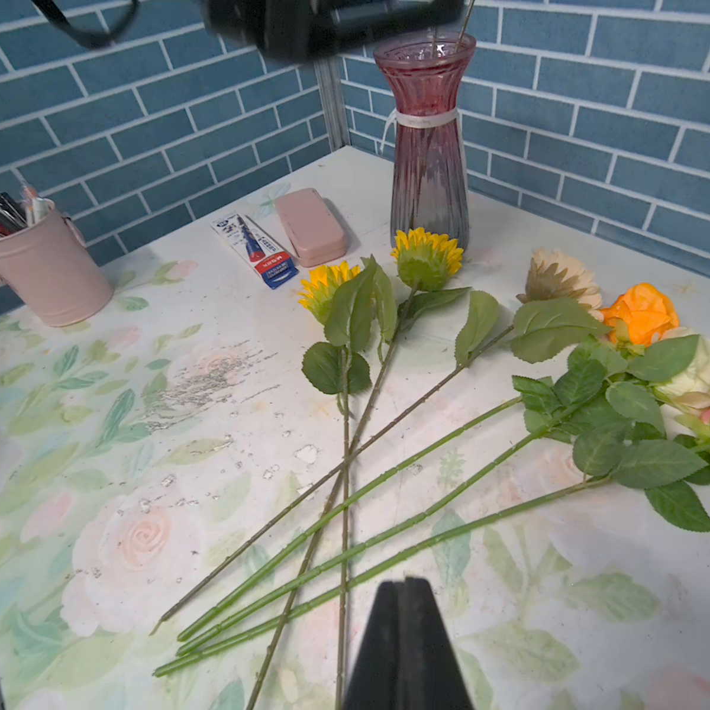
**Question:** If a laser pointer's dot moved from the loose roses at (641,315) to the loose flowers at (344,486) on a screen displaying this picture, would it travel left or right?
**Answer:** left

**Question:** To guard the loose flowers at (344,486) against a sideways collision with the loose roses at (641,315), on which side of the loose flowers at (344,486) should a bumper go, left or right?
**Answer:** right

